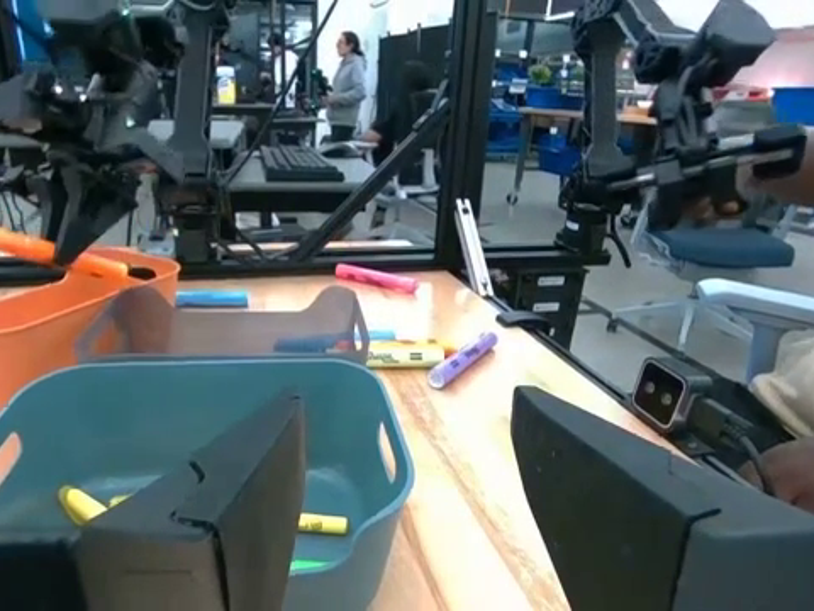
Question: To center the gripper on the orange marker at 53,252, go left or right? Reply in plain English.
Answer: I'm going with left.

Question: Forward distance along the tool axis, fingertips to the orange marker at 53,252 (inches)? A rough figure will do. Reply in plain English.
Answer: Around 13 in forward.

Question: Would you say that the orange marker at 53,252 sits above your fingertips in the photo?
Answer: Yes.

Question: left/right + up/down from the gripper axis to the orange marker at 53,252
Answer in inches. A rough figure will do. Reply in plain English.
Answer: You'd move 10 in left and 2 in down.

